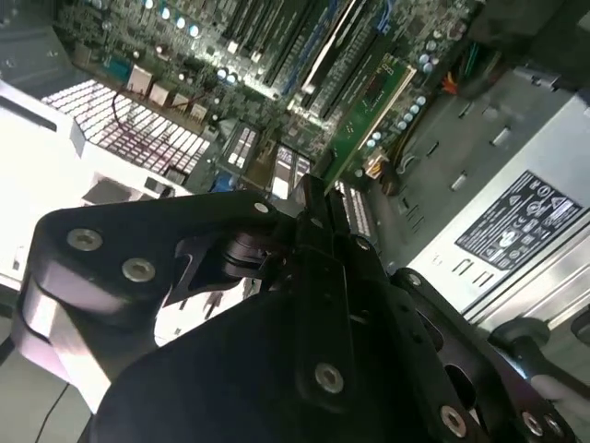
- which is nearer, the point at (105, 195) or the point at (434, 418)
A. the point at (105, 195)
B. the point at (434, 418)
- B
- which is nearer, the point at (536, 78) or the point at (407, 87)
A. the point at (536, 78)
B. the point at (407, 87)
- A
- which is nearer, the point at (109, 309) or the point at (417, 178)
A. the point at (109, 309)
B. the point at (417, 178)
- A
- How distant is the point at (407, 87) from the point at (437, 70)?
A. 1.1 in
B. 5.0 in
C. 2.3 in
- A
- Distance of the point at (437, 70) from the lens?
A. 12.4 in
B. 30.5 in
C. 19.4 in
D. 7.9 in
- A
